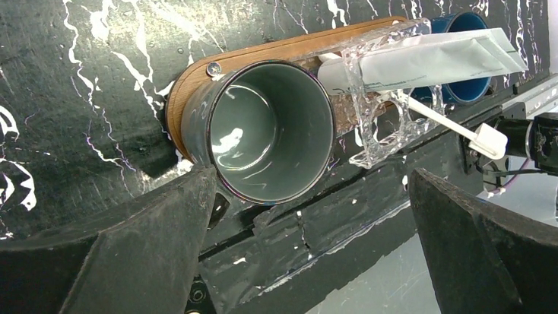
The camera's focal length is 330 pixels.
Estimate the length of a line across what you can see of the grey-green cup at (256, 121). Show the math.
Actual size: about 8.7 cm
Edges: (234, 72), (292, 198)
Size in pixels = sqrt((292 - 234)^2 + (198 - 72)^2) = 139 px
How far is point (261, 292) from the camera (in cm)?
33.8
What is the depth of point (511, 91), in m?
0.594
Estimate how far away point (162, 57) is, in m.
0.268
